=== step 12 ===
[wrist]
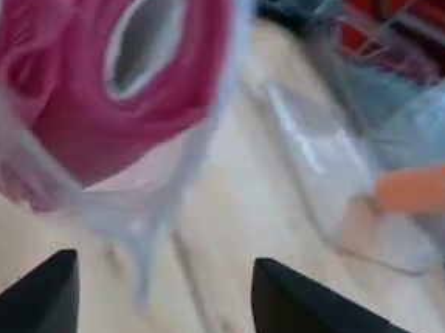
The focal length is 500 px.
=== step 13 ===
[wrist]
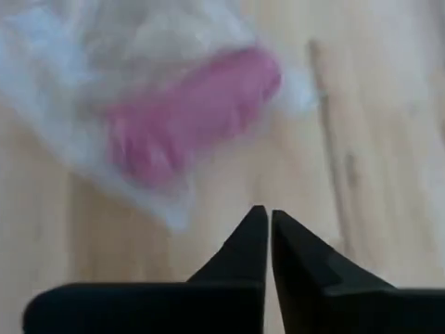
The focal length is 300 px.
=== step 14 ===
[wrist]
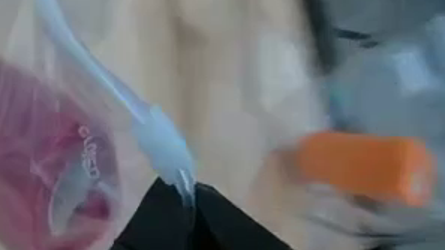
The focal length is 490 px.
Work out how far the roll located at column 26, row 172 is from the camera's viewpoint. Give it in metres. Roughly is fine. 0.29 m.
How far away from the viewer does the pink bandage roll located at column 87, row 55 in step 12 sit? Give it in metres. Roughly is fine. 0.09 m.
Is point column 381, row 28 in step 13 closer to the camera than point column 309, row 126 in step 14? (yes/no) Yes.
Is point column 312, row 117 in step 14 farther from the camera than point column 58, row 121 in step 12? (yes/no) Yes.
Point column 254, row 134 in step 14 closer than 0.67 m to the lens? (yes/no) Yes.
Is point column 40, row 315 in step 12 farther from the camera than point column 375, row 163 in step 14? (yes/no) No.
